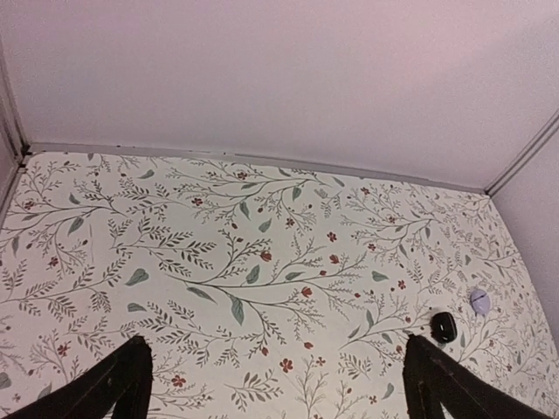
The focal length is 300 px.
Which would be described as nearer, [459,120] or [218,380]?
[218,380]

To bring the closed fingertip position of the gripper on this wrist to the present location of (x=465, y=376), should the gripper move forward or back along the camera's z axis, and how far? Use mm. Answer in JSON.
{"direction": "back", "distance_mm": 32}

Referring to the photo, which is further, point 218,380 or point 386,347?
point 386,347

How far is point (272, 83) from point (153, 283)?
323 mm

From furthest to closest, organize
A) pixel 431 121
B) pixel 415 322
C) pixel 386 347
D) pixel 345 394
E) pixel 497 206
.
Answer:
pixel 497 206
pixel 431 121
pixel 415 322
pixel 386 347
pixel 345 394

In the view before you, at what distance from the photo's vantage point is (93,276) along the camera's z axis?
313 millimetres

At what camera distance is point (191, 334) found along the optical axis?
313mm

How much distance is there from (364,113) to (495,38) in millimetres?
292

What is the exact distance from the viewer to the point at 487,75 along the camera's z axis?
0.435m

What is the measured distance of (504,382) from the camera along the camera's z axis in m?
0.373

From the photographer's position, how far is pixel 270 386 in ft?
0.989

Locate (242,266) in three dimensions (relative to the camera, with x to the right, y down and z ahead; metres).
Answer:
(-0.046, 0.080, 0.387)

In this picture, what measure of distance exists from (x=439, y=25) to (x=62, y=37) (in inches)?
21.53

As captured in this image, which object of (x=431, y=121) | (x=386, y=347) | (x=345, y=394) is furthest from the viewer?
(x=431, y=121)

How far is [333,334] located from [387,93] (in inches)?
15.28

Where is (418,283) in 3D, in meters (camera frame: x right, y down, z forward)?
(0.242, 0.132, 0.458)

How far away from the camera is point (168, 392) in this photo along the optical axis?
0.264 metres

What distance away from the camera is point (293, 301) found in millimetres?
377

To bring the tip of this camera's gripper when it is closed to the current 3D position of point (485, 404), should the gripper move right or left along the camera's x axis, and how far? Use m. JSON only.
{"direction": "right", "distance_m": 0.050}

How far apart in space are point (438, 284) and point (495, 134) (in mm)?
407

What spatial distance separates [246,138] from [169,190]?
0.160 meters

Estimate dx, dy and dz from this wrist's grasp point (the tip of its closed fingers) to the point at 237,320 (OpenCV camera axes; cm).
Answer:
(-4.8, 8.7, 24.7)

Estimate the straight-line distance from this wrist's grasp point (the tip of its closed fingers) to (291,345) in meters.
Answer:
0.275

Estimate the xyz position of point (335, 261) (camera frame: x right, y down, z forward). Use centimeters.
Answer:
(8.8, 8.3, 43.6)

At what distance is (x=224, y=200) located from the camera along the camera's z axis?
17.41 inches

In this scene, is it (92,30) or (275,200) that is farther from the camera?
(275,200)

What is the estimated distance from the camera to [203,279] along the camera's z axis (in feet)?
1.179
